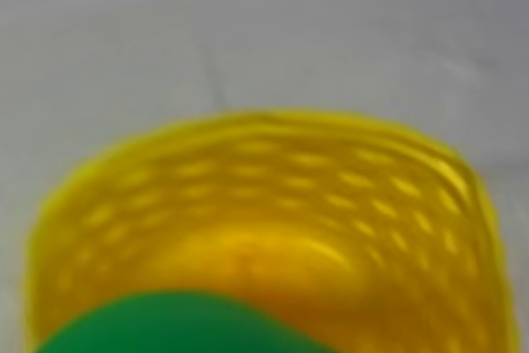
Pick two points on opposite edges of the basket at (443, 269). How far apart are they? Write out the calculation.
Physical size: about 17.4 cm
Opposite edges: (51, 197), (508, 295)
Size in the image = sqrt((508 - 51)^2 + (295 - 197)^2) = 467 px
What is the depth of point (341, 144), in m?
0.276
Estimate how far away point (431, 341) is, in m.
0.302
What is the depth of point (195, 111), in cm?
36.6
